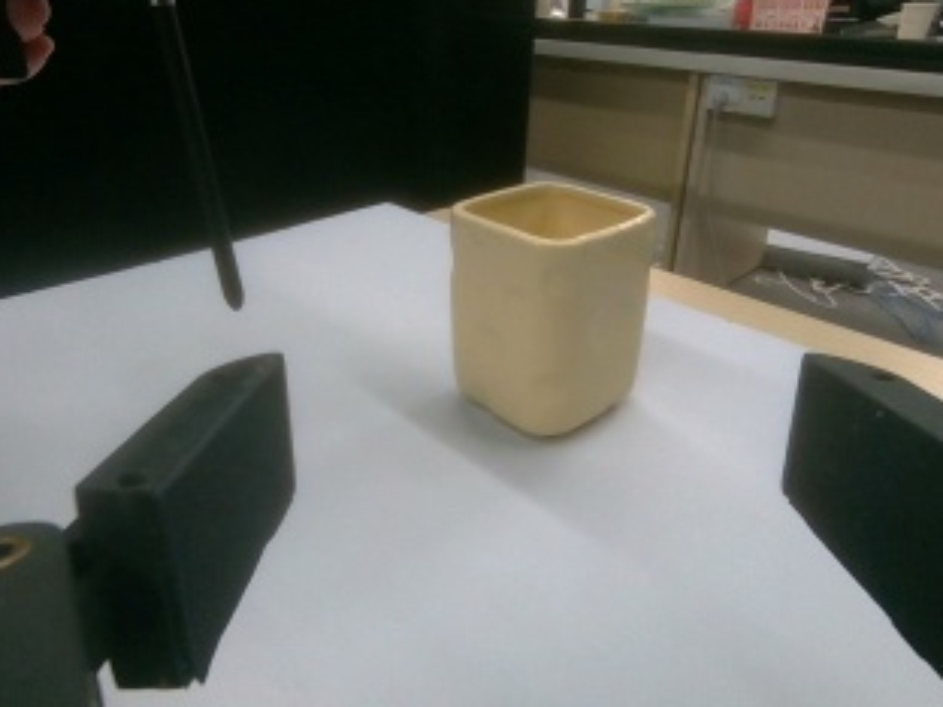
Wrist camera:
Q1. Do you know how wide the cup at x=560, y=276 is? (Unit: m)
A1. 0.097

Q2. How long is it, the cup at x=560, y=276? (Unit: m)
A2. 0.138

